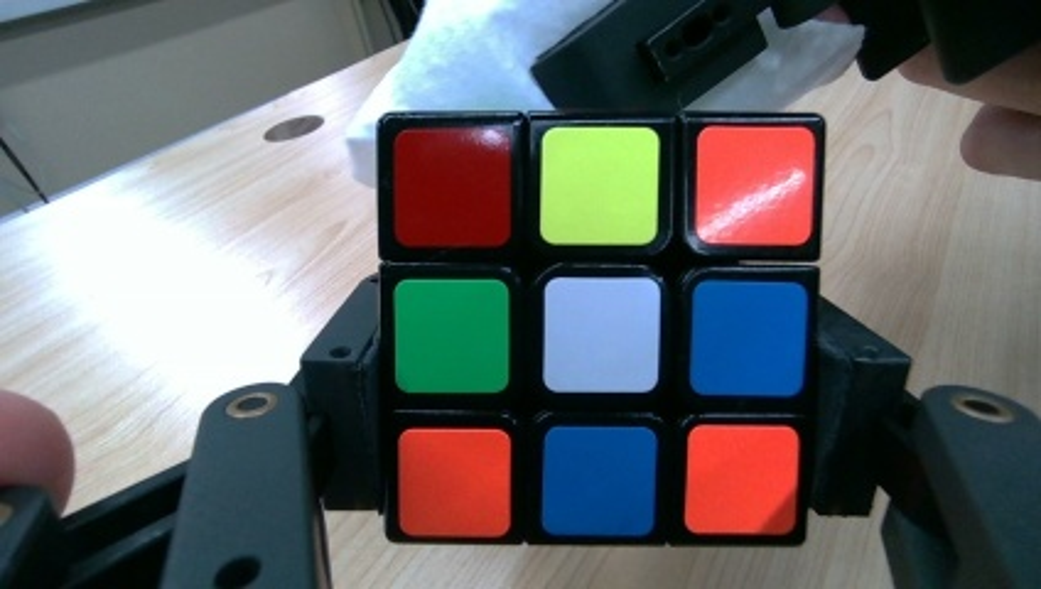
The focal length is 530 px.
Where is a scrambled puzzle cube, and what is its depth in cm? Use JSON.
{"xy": [600, 332], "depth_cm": 7.3}
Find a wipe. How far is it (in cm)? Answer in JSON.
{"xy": [492, 62], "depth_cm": 10.9}
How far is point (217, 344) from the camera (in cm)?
23.4
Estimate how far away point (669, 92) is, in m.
0.10
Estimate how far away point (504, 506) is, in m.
0.07
